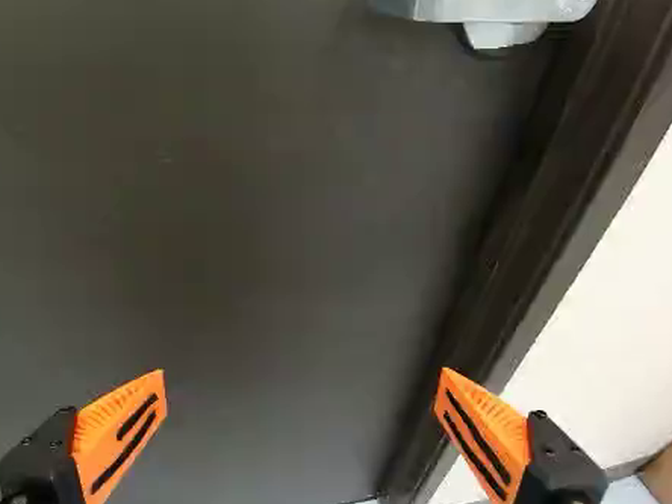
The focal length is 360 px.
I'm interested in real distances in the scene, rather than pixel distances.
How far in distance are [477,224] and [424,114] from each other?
0.15 metres

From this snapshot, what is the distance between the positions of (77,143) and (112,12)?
9.8 centimetres

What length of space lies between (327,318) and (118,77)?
1.070 feet

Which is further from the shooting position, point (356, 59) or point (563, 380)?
point (563, 380)

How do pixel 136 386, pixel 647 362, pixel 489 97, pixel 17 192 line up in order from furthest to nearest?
1. pixel 647 362
2. pixel 489 97
3. pixel 17 192
4. pixel 136 386

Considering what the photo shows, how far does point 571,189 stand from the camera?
35.3 centimetres

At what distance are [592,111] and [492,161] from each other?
3.42 inches

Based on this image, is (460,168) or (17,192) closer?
(17,192)

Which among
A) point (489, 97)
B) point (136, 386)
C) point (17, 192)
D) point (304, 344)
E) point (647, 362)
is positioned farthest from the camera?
point (647, 362)

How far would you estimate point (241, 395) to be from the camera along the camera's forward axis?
50.6 centimetres

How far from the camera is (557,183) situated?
14.31 inches

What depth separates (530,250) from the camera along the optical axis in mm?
395

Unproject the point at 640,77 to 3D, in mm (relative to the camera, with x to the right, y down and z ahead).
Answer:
(217, -123, 298)

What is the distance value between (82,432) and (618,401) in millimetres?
835

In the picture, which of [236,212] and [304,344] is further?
[304,344]

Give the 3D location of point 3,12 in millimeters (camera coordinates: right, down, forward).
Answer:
(-217, -157, 227)

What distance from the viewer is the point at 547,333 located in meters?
0.47

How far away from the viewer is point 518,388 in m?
0.54

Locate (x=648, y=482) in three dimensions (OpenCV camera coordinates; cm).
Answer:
(84.0, 62.1, 98.3)

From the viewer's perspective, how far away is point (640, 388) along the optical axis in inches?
25.87

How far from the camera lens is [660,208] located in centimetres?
39.4

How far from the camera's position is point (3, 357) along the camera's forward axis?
0.37 metres

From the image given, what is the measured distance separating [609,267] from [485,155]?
19.1cm
